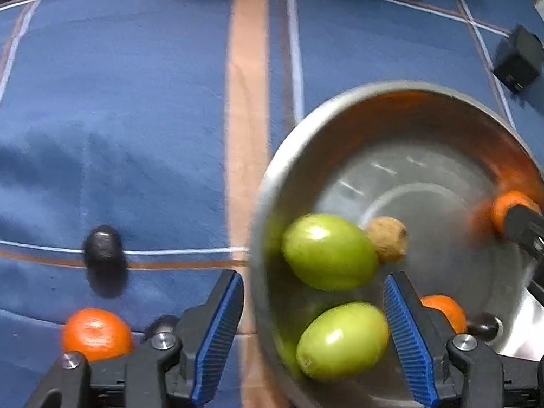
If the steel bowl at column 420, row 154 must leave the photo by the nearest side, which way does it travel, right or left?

Right.

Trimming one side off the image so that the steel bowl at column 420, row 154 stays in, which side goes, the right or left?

Left.

